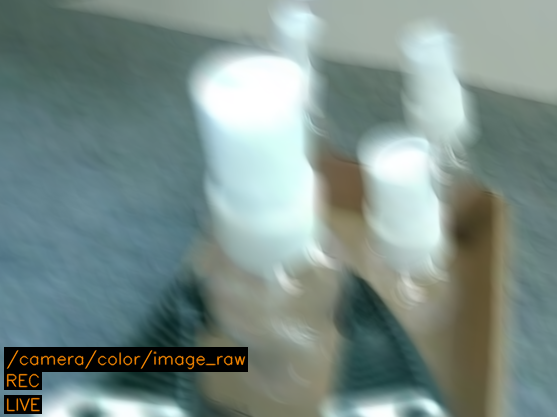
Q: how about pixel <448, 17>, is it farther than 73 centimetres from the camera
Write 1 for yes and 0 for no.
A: 0
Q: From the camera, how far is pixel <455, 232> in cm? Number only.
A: 25.0
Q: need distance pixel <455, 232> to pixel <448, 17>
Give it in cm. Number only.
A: 18.6
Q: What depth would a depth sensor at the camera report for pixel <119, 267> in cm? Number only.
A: 24.5
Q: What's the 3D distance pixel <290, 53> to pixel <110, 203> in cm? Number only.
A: 18.3
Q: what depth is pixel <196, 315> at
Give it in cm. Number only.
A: 10.2
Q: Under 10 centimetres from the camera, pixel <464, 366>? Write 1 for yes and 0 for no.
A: 0
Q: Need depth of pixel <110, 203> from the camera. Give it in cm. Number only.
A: 27.7
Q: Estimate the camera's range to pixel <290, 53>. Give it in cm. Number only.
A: 15.8
